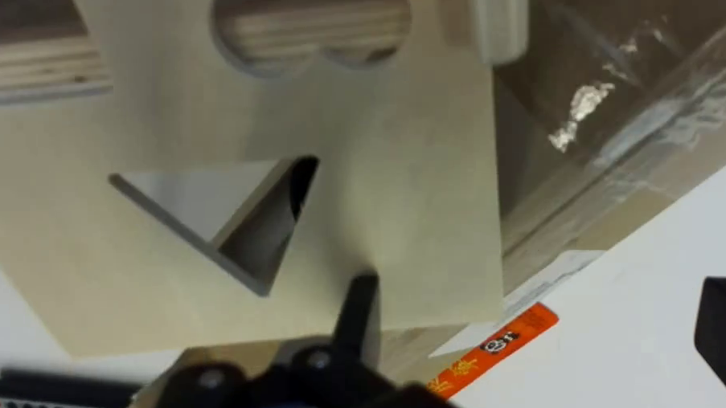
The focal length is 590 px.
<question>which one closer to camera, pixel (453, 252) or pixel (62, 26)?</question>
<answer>pixel (62, 26)</answer>
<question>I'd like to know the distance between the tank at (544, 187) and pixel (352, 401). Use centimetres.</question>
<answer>Not in the image</answer>
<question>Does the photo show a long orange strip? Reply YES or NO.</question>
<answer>YES</answer>
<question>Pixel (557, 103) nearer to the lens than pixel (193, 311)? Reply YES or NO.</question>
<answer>YES</answer>
